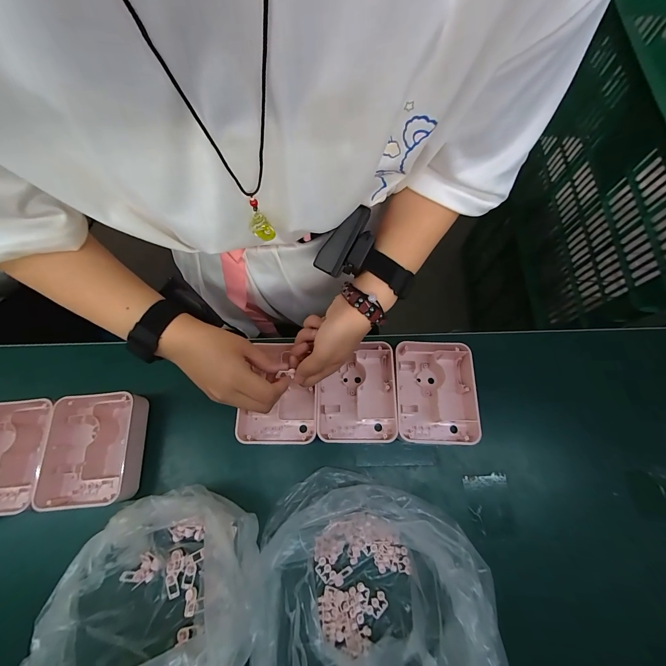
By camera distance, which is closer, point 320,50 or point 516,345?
point 320,50

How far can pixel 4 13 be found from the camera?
0.12 metres

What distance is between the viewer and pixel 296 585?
319mm

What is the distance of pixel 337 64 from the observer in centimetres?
14.6

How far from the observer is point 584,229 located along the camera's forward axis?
0.67 m

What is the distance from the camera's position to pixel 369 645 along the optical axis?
0.32m

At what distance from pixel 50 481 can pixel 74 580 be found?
0.398ft

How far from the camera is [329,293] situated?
40.6 centimetres

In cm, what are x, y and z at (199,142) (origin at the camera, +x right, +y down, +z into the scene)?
(-7.6, -10.8, 17.3)

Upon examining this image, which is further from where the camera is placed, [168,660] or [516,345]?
[516,345]

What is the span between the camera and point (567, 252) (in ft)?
2.38

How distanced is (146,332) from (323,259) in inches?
6.94

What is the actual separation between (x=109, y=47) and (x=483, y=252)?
48.67 inches

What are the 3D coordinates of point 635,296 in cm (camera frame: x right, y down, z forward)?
(54.7, -6.5, 55.3)

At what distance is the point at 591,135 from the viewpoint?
0.65 m

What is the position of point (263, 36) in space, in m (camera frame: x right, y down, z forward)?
(-0.031, -0.134, 0.138)

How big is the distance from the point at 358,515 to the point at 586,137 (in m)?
0.88

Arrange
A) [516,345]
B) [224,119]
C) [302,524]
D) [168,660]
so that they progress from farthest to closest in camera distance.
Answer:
[516,345] → [302,524] → [168,660] → [224,119]

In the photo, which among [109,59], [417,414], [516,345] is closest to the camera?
[109,59]

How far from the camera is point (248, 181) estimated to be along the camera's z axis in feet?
0.68

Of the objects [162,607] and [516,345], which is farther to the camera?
[516,345]

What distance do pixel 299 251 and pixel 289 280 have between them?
39 mm

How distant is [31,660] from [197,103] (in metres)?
0.43
